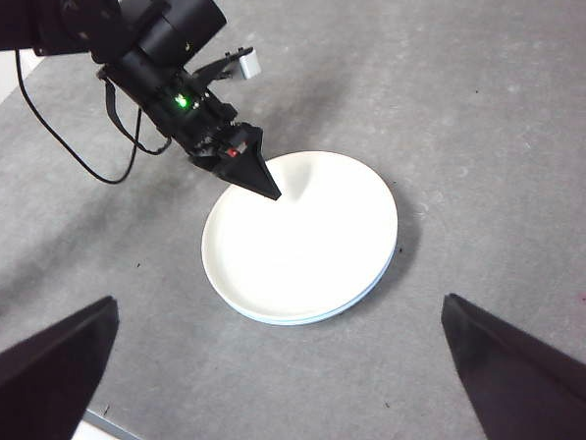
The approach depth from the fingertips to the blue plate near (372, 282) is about 9.8 inches.
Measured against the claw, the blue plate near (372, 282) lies right.
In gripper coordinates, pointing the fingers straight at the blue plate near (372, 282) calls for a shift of 3.3 inches to the right and 5.7 inches down.
